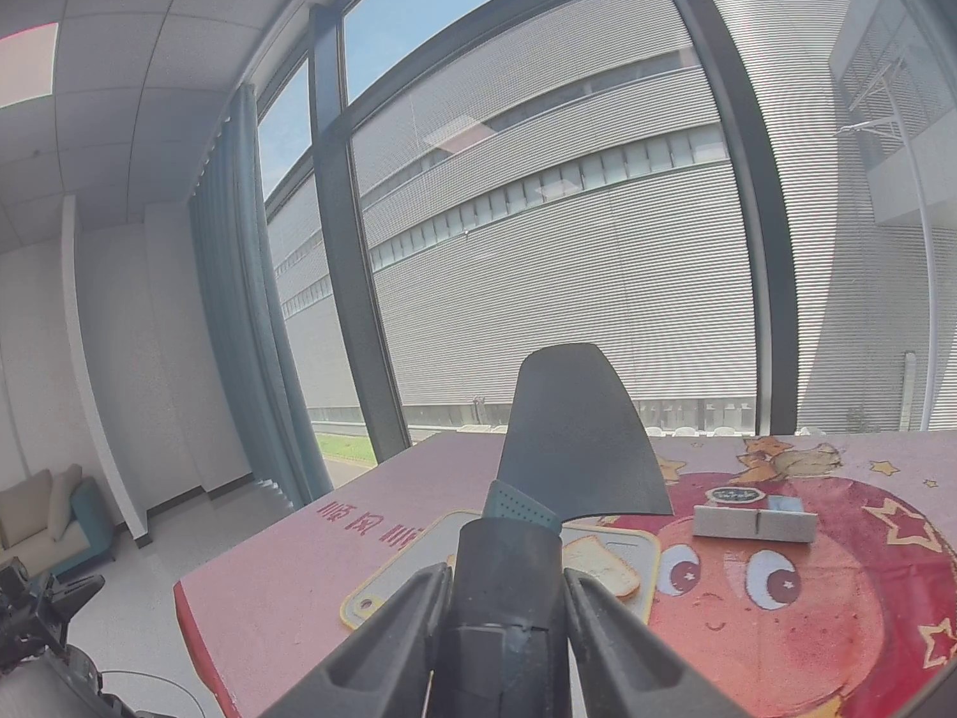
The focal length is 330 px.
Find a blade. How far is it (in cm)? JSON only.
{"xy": [578, 454], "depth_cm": 11.5}
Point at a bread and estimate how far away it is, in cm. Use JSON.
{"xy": [587, 553], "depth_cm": 27.9}
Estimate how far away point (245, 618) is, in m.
0.25
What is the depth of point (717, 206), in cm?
69.6
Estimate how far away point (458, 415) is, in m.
1.41
